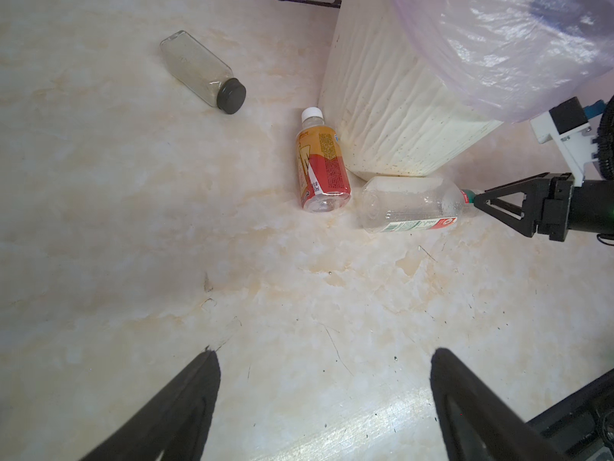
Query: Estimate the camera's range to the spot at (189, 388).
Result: 8.7cm
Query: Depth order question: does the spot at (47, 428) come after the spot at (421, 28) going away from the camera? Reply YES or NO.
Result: YES
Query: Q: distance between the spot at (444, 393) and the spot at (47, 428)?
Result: 31.8cm
